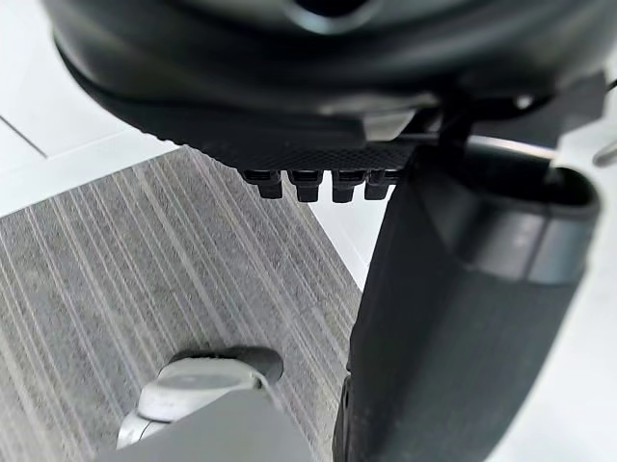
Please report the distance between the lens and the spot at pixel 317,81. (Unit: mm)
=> 45mm
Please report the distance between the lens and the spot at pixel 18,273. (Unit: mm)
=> 494mm
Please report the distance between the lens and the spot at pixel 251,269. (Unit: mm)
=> 565mm
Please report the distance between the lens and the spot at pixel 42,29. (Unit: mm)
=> 316mm
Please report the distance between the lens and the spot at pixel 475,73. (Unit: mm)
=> 44mm
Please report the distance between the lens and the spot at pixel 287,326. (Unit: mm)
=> 551mm
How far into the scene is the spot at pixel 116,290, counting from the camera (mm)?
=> 516mm
